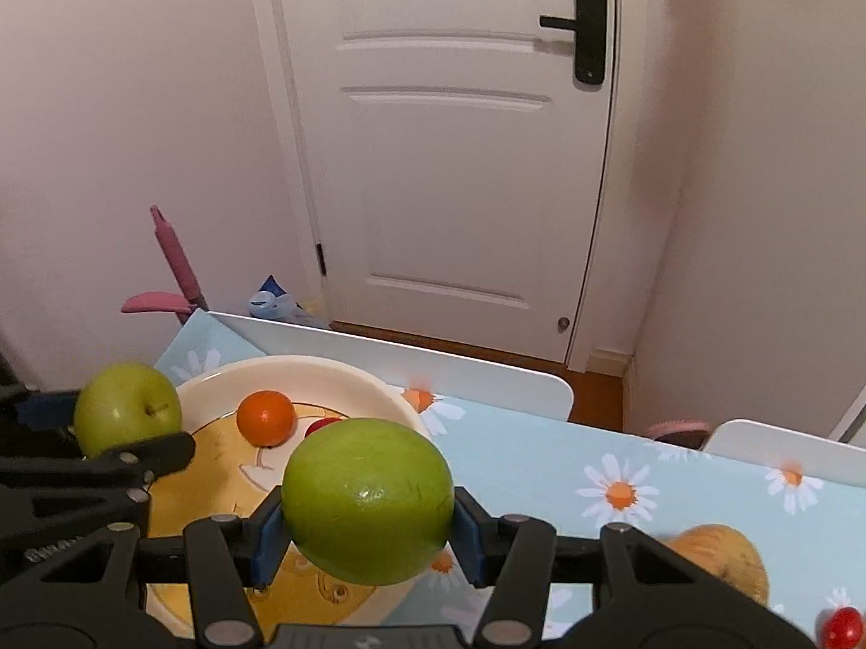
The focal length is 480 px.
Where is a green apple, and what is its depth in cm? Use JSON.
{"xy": [368, 491], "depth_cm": 11.1}
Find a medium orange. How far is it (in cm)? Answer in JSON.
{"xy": [266, 416], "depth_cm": 27.9}
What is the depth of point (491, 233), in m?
1.129
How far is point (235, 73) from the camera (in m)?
0.893
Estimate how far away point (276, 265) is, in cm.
128.3
